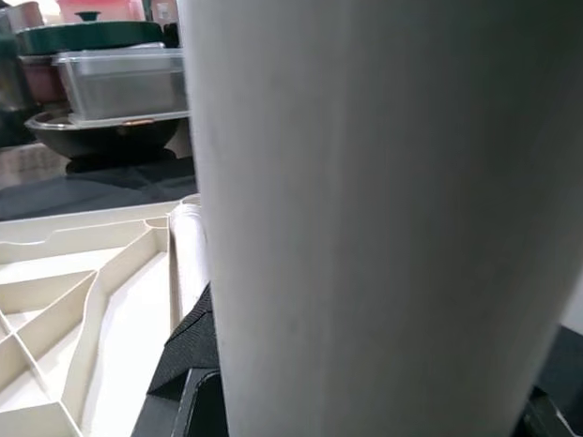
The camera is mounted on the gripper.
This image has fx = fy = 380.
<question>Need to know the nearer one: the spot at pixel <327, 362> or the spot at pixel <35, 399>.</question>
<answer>The spot at pixel <327, 362>.</answer>
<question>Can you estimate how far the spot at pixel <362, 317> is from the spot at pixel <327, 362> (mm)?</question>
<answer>Approximately 9 mm.</answer>
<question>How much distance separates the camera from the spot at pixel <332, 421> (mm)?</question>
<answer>Approximately 55 mm.</answer>
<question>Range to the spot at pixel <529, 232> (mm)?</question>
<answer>Approximately 45 mm.</answer>
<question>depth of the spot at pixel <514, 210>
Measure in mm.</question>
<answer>Approximately 43 mm.</answer>
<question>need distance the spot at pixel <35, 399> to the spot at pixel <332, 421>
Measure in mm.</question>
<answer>Approximately 288 mm.</answer>
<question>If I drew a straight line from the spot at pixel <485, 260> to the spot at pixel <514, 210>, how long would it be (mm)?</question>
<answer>Approximately 7 mm.</answer>
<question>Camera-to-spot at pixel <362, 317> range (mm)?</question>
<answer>Approximately 48 mm.</answer>
